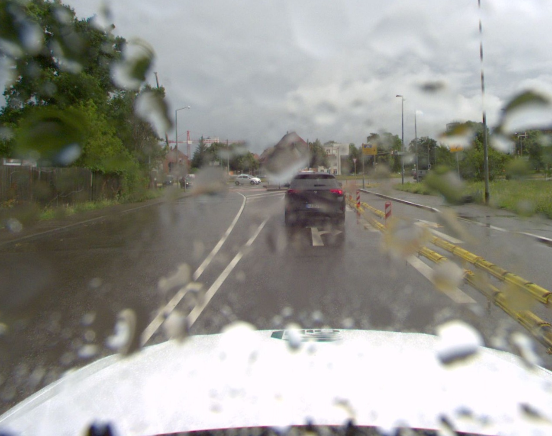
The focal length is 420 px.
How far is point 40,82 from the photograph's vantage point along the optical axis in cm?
2803

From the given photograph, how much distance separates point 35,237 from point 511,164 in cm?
3945

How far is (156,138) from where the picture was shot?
41070 mm

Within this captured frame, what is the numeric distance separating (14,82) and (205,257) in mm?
35306

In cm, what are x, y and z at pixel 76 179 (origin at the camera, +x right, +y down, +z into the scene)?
(-938, -190, 2040)

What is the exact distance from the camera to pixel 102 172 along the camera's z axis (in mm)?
23036

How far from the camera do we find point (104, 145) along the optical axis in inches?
1065

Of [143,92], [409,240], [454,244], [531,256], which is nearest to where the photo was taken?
[531,256]

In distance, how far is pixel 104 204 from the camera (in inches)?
863

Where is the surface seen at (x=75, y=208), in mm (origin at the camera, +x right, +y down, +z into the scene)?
(-9108, -533, 19863)

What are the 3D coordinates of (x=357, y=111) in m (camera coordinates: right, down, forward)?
(8.24, -10.54, 40.78)

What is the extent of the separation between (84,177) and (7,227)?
24.6 ft

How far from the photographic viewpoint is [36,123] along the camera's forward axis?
2567cm

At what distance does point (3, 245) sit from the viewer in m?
10.8

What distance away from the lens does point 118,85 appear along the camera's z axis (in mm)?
34136

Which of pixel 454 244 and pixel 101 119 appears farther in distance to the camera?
pixel 101 119

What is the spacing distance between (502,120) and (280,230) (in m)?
11.8

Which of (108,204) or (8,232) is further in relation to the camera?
(108,204)

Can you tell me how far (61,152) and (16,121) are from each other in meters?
5.62

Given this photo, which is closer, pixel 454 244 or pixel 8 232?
pixel 454 244

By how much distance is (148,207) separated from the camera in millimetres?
23015

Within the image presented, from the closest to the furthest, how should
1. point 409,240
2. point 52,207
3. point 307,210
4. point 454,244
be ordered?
point 454,244 → point 409,240 → point 307,210 → point 52,207

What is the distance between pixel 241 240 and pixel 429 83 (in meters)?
12.7
